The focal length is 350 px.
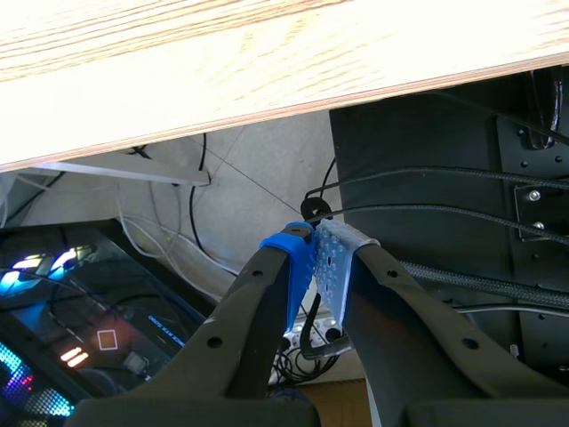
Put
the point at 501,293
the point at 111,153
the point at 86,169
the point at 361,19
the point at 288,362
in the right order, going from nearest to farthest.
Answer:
the point at 361,19, the point at 501,293, the point at 86,169, the point at 111,153, the point at 288,362

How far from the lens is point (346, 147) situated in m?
0.365

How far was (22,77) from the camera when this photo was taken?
0.164 metres

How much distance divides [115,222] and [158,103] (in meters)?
0.861

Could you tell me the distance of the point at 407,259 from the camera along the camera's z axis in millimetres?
360

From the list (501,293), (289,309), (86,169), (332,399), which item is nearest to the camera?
(289,309)

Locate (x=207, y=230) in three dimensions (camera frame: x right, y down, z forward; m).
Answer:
(-0.206, 0.026, 0.912)

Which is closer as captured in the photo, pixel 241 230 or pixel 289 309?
pixel 289 309

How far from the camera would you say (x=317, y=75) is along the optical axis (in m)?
0.143

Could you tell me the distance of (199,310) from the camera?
2.744 ft

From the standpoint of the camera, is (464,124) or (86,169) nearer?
(464,124)

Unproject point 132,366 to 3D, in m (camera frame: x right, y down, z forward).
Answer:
(-0.311, 0.294, 0.702)

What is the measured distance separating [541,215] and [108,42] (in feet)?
1.219

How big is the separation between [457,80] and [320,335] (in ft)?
2.530

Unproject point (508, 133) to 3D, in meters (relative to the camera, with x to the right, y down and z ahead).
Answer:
(0.212, -0.083, 0.329)

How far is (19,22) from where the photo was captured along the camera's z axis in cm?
16.2

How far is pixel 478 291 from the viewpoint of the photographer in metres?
0.327

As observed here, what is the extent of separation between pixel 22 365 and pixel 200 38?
0.526m

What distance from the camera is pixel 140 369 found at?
69.9 cm

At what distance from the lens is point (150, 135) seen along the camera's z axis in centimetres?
15.7

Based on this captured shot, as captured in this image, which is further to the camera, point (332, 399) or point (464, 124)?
point (332, 399)

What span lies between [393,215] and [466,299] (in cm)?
10.9

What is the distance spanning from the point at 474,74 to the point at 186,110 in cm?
12.1
